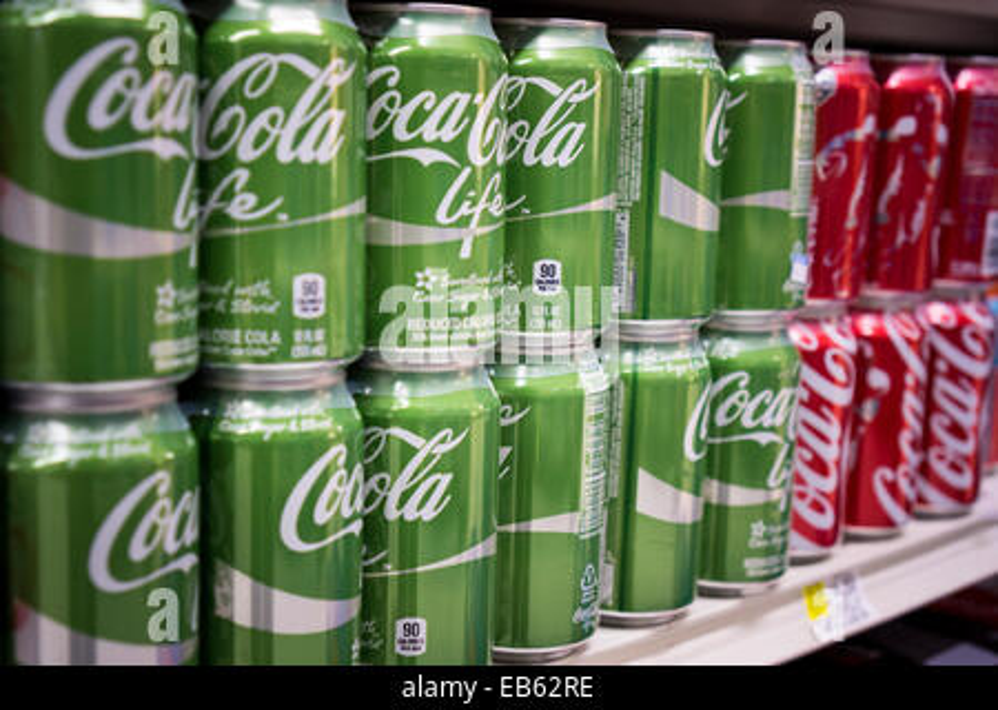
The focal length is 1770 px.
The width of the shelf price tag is 3.2 cm.
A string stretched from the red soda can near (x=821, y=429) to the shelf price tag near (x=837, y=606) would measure 8.7 cm.
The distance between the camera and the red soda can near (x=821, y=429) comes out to 84.3 cm.
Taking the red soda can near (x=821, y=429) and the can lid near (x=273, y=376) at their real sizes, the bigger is the red soda can.
